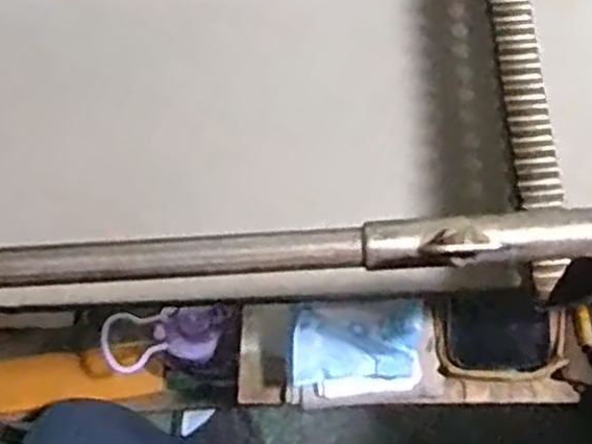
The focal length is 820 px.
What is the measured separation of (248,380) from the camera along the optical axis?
706mm

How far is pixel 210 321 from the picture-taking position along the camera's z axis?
0.788m

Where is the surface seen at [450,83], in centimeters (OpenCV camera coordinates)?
(9.4, -8.3, 48.7)

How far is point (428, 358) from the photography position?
65.8 cm

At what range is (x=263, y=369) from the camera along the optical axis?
2.301 ft

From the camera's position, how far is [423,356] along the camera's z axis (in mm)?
658

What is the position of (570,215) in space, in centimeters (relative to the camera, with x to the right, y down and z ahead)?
(8.7, -0.2, 25.3)

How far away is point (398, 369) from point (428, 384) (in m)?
0.050

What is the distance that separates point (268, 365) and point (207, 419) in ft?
1.894

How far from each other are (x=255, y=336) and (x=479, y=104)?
31.5cm

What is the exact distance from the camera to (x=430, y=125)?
0.485m

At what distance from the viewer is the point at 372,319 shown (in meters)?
0.614

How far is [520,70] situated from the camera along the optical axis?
476mm

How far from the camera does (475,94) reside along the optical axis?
480 millimetres

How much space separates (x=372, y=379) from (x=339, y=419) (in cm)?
61.0

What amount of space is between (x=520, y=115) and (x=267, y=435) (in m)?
0.847

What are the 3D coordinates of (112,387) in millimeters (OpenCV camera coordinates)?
(-203, 185, 970)

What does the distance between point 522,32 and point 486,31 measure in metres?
0.022
